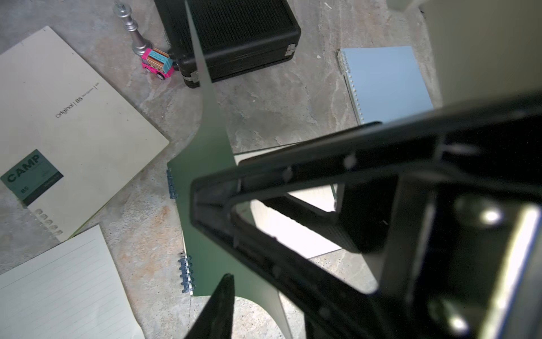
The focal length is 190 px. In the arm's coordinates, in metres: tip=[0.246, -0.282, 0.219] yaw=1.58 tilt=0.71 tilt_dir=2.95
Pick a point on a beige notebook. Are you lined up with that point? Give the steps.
Beige notebook: at (78, 141)
Going straight down, the gripper lands at: (245, 239)
Gap right in the image ≈ -0.254 m
Gap up in the image ≈ 0.137 m
Image right, in the arm's axes = (cos(yaw), sin(yaw)) = (cos(1.58), sin(1.58)) = (-0.009, 1.000)
Image up, in the arm's axes = (-sin(yaw), cos(yaw)) = (-1.000, -0.009)
Move = gap right × image right + gap up × image up = -0.254 × (-0.009, 1.000) + 0.137 × (-1.000, -0.009) = (-0.135, -0.255) m
Goal = tip + move = (0.246, -0.282) + (-0.135, -0.255) = (0.111, -0.537) m
Distance to move = √((-0.135)² + (-0.255)²) = 0.289 m
Lined up (within 0.02 m)? 0.289 ≥ 0.02, so no
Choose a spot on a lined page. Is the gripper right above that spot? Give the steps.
Lined page: at (63, 295)
Going straight down, the gripper lands at: (245, 239)
Gap right in the image ≈ -0.237 m
Gap up in the image ≈ -0.061 m
Image right, in the arm's axes = (cos(yaw), sin(yaw)) = (cos(1.58), sin(1.58)) = (-0.009, 1.000)
Image up, in the arm's axes = (-sin(yaw), cos(yaw)) = (-1.000, -0.009)
Move = gap right × image right + gap up × image up = -0.237 × (-0.009, 1.000) + (-0.061) × (-1.000, -0.009) = (0.063, -0.236) m
Goal = tip + move = (0.246, -0.282) + (0.063, -0.236) = (0.309, -0.518) m
Distance to move = √(0.063² + (-0.236)²) = 0.244 m
Lined up (within 0.02 m)? 0.244 ≥ 0.02, so no
